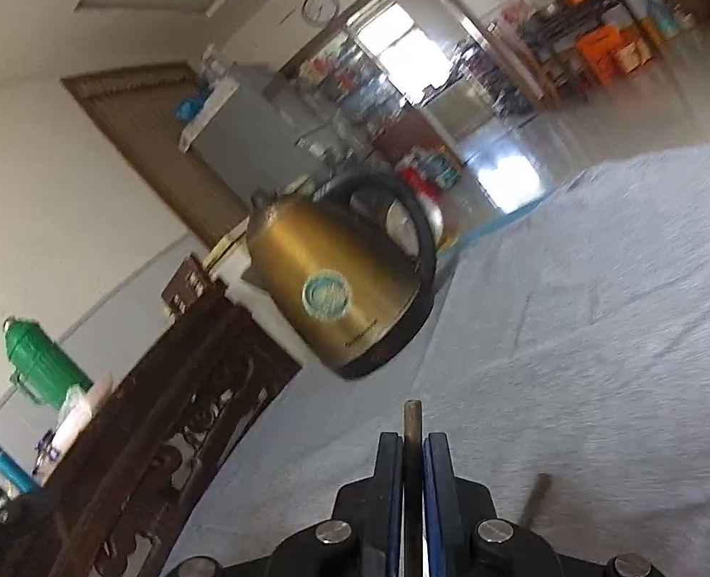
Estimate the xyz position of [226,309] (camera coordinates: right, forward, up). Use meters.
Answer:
(-0.265, 0.889, -0.040)

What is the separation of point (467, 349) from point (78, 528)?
0.541 metres

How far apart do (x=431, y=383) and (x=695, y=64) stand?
124.29 inches

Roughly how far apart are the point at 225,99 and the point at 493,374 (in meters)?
2.845

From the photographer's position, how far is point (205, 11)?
3235 millimetres

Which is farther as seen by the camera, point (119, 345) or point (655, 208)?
point (119, 345)

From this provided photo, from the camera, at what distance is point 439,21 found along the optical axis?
12.183 ft

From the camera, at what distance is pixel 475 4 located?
3463mm

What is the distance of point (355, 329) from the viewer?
459 mm

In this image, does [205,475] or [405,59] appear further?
[405,59]

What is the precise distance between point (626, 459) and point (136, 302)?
6.907ft

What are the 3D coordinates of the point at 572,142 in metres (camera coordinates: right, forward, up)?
(1.343, 2.466, 0.958)

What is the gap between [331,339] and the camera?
469 millimetres

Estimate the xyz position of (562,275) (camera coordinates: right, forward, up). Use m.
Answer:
(0.170, 0.337, 0.013)

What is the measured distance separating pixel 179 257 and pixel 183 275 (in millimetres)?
980

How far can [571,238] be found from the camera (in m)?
0.374

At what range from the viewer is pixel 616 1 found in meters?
2.548

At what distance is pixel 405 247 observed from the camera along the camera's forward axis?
510mm

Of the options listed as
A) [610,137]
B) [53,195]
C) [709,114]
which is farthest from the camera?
[610,137]

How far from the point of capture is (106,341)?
1682 mm

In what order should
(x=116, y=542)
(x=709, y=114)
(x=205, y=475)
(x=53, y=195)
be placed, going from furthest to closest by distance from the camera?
(x=53, y=195), (x=709, y=114), (x=205, y=475), (x=116, y=542)

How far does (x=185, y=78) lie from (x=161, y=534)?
3.769 meters

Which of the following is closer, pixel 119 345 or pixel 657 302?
pixel 657 302
